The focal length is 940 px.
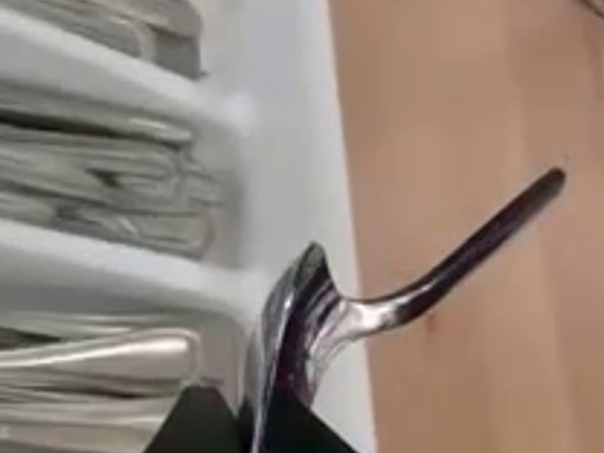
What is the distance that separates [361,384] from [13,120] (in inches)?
4.77

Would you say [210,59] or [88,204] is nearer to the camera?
[88,204]

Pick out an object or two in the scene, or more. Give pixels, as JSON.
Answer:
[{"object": "thin handle", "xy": [489, 236]}]

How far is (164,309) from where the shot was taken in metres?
0.27

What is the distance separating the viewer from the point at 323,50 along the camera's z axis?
29.6 centimetres

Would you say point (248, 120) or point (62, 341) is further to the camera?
point (248, 120)

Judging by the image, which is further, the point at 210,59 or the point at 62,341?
the point at 210,59

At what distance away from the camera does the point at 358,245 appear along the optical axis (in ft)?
1.13

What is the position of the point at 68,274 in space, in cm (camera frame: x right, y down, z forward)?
(-6.2, 1.3, 24.2)

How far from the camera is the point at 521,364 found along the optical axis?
0.38 meters

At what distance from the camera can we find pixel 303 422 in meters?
0.09

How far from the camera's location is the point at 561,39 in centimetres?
47.2

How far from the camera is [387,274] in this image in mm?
349

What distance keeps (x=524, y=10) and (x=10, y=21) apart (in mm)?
283

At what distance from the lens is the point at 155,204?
27.4 centimetres

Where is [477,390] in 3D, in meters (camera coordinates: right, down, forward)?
(0.063, 0.061, 0.360)

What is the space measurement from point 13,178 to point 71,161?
2.0cm

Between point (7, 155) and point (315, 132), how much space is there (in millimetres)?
92
